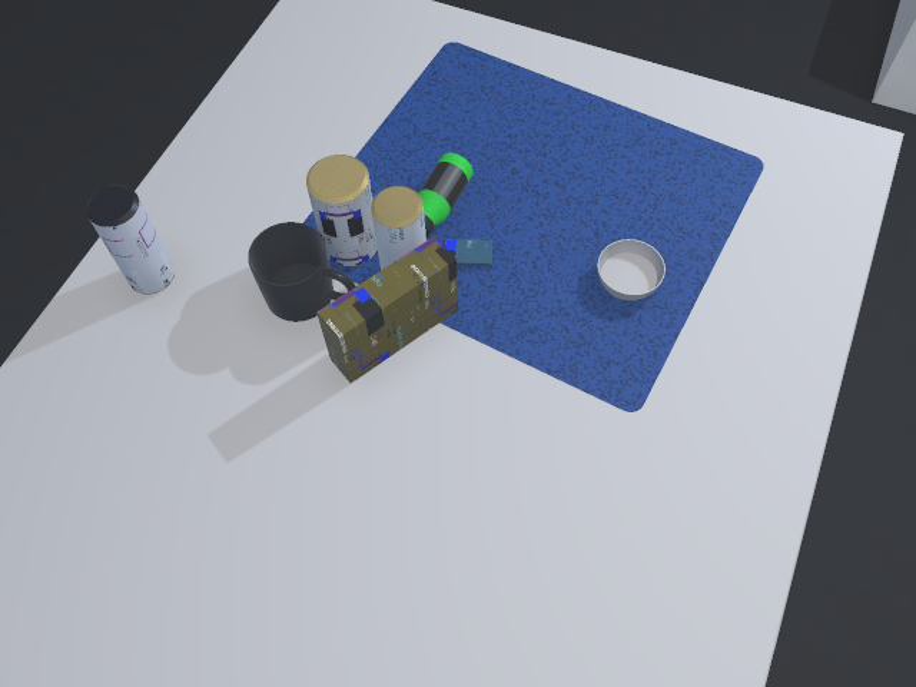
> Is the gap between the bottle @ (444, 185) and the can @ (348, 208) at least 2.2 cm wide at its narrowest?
Yes
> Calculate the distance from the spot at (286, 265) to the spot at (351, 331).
~19.1 cm
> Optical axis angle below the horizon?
~61°
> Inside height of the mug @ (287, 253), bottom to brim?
~7.2 cm
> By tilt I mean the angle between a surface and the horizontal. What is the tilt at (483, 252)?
~0°
